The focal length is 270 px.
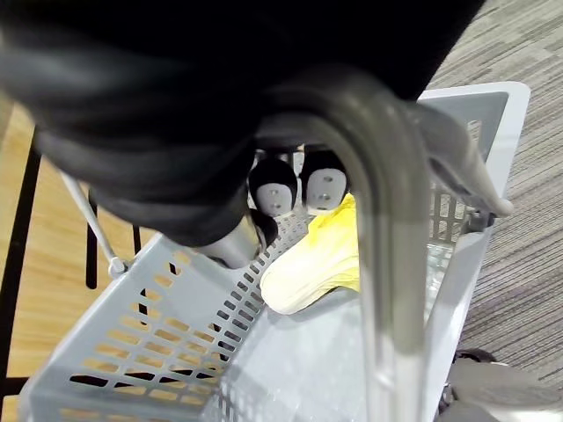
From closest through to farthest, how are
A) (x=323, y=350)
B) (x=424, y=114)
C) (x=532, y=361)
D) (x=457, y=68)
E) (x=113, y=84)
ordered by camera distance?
(x=113, y=84) < (x=424, y=114) < (x=323, y=350) < (x=532, y=361) < (x=457, y=68)

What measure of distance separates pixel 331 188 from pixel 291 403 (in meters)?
0.284

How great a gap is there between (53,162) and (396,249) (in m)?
0.079

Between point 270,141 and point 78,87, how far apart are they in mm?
39

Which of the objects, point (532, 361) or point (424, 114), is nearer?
point (424, 114)

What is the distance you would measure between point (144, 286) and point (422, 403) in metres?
0.233

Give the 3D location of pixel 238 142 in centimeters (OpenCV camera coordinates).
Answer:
(-0.8, -1.8, 6.1)

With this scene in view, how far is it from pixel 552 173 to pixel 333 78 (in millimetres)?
723

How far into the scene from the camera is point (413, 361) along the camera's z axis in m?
0.080

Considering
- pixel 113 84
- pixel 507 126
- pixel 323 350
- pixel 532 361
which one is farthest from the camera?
pixel 532 361

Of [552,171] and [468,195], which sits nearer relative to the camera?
[468,195]

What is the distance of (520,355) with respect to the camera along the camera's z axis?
0.442 meters

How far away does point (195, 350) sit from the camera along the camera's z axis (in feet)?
0.982

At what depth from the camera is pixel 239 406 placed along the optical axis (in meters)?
0.307

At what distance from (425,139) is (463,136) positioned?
0.022m

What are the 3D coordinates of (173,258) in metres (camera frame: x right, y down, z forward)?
(-0.101, 0.038, 0.266)

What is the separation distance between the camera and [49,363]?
0.685 ft

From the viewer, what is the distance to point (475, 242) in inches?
5.78

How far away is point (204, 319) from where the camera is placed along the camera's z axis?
302 millimetres

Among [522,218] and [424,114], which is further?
[522,218]

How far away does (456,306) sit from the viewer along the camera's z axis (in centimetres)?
13.3

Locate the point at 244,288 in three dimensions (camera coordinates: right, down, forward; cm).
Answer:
(-3.8, 8.5, 33.4)

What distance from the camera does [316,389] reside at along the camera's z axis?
285mm
